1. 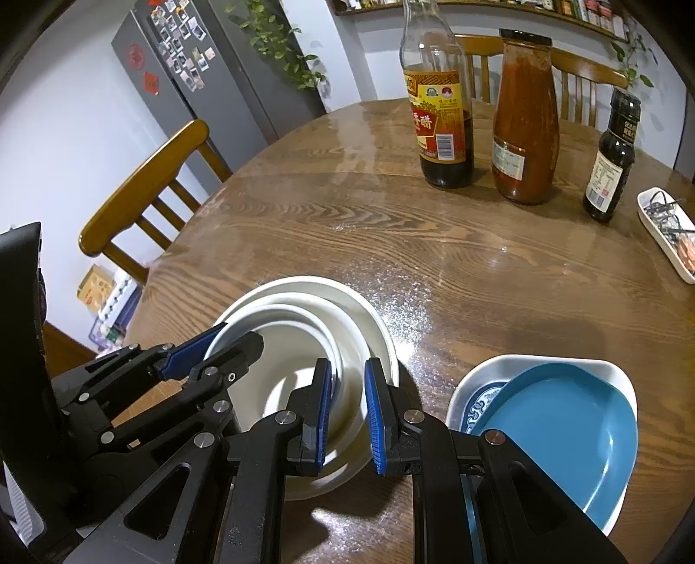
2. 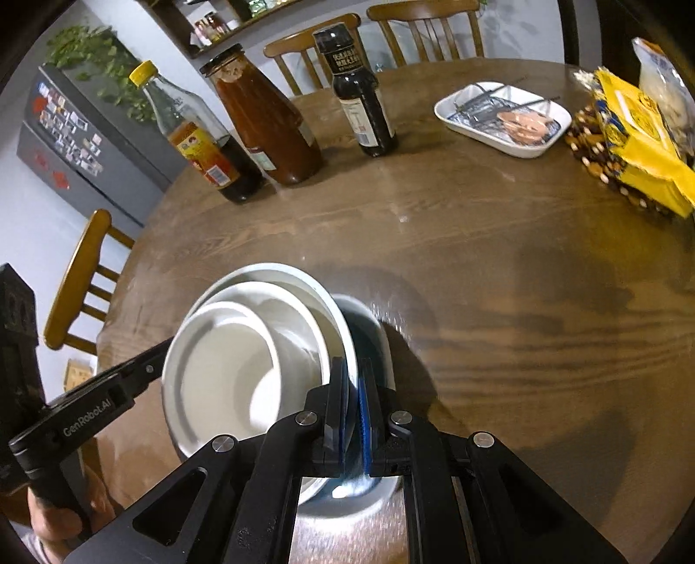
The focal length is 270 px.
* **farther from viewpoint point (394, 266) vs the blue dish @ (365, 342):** Point (394, 266).
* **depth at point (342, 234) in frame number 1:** 28 centimeters.
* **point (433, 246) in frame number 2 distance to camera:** 20 centimeters.
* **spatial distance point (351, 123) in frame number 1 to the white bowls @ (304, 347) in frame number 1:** 48 centimeters.
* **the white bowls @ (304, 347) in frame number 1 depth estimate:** 17 centimeters.
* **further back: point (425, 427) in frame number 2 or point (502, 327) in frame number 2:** Point (502, 327) in frame number 2.
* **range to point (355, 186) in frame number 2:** 26 centimeters.
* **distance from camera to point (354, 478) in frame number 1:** 15 centimeters.
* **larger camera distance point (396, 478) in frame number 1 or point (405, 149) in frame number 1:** Point (405, 149) in frame number 1.
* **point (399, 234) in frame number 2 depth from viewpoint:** 22 centimeters.
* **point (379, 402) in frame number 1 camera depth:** 9 centimeters.
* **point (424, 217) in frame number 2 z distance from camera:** 21 centimeters.
